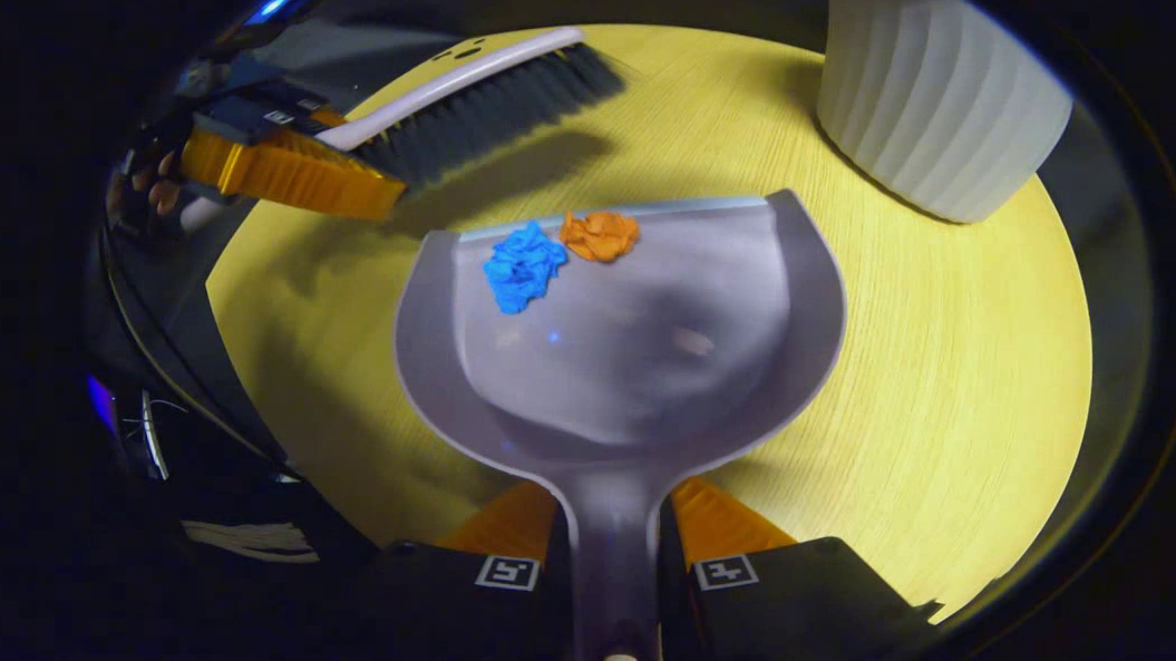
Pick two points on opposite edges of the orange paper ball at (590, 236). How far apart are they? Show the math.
Physical size ≈ 3.9 cm
Endpoints: (559, 236), (639, 236)
Size in the image = 639 - 559 = 80 px
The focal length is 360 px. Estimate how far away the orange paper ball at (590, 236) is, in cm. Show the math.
Depth = focal length * physical size / size in the image = 360 * 3.9 / 80 = 17.6 cm
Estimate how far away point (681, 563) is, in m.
0.069
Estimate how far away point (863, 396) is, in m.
0.128
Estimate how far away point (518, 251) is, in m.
0.174
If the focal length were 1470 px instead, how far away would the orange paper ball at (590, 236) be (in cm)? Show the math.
Depth = focal length * physical size / size in the image = 1470 * 3.9 / 80 = 71.7 cm
